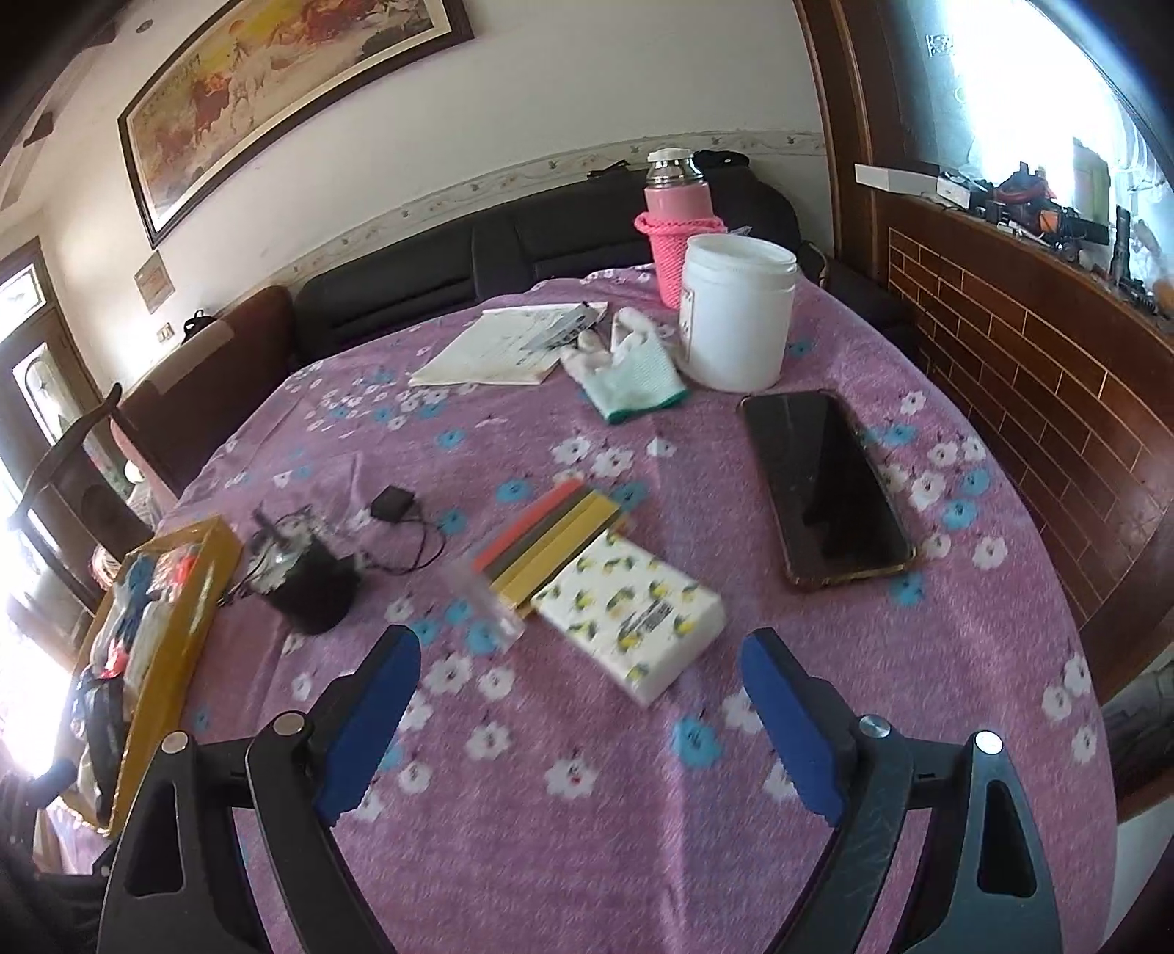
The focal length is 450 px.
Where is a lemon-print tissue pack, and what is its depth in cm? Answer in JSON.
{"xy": [632, 617], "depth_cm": 18.4}
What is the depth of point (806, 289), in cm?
34.1
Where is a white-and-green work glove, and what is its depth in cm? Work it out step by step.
Pixel: (632, 368)
Edge pixels: (588, 398), (665, 344)
Size in the image = sqrt((665 - 588)^2 + (398 - 344)^2) = 94 px
Real size: about 7.1 cm
Depth = focal length * real size / size in the image = 450 * 7.1 / 94 = 34.0 cm
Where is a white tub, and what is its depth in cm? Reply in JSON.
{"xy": [738, 316], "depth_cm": 27.4}
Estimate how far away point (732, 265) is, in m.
0.252
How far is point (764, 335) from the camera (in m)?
0.282
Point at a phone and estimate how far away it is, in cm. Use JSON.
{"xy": [830, 485], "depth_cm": 23.0}
